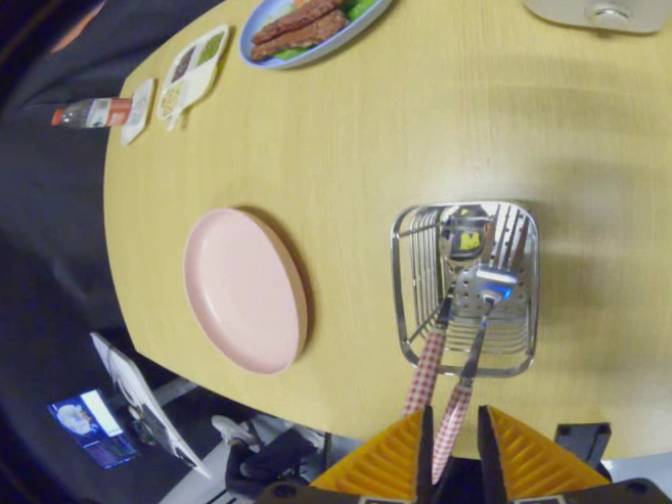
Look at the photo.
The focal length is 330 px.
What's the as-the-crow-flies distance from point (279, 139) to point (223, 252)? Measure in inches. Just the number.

6.4

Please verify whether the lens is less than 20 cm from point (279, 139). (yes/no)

no

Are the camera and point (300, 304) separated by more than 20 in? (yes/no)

no

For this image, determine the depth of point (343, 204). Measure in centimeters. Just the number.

30.4

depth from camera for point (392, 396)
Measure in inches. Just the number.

12.7

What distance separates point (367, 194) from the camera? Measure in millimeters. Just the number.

289

